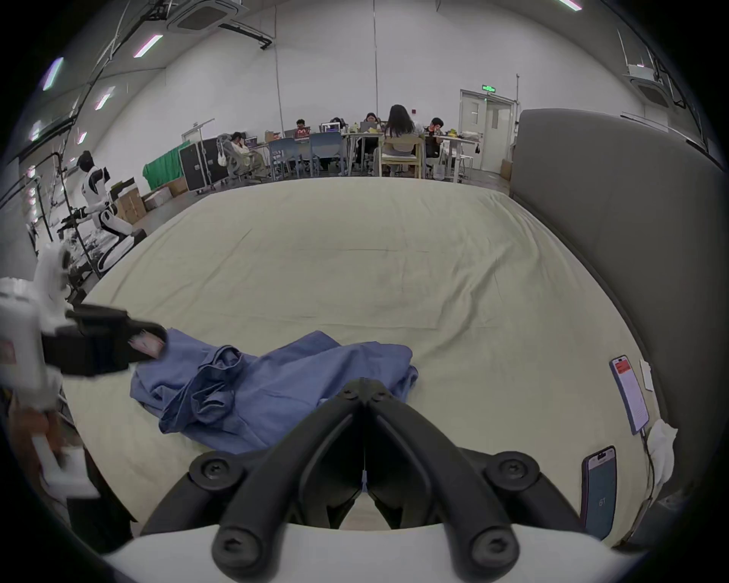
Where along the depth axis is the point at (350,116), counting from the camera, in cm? 429 cm
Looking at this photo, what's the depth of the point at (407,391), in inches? 8 in
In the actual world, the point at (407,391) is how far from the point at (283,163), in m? 4.38 m
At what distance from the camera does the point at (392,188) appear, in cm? 90 cm
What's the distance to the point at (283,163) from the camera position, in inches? 135 in
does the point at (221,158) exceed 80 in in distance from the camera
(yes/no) yes
